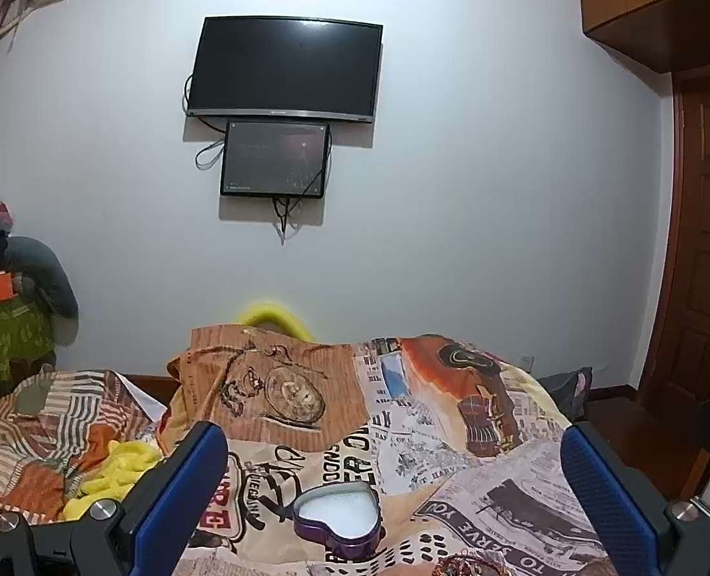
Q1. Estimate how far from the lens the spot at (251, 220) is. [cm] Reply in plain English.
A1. The distance between the lens and the spot at (251, 220) is 150.2 cm.

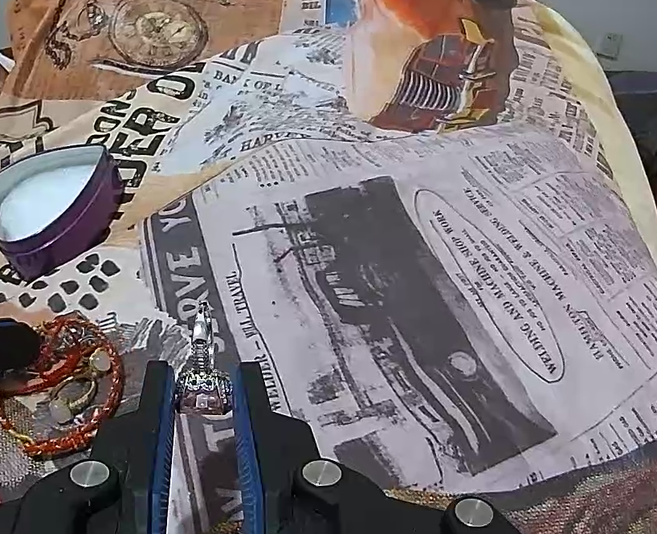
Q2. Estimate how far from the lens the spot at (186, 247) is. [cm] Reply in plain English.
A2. The distance between the lens and the spot at (186, 247) is 22.8 cm.

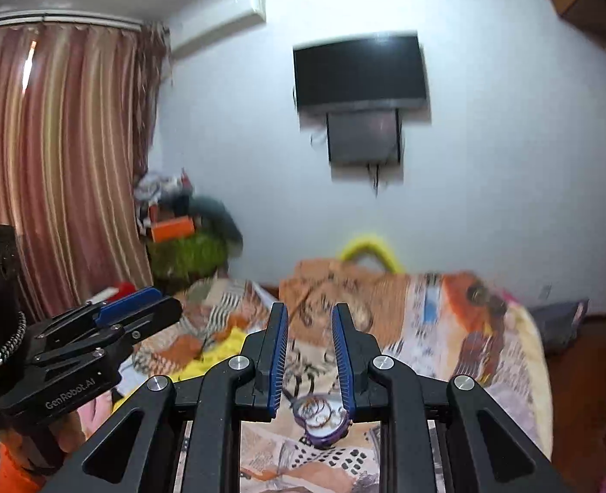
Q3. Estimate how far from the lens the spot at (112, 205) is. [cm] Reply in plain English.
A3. The distance between the lens and the spot at (112, 205) is 150.2 cm.

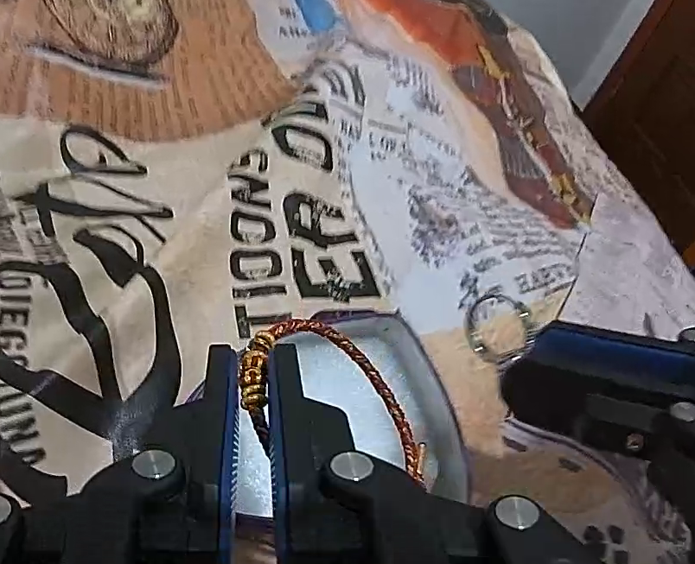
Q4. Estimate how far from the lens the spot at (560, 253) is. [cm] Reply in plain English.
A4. The distance between the lens and the spot at (560, 253) is 29.0 cm.

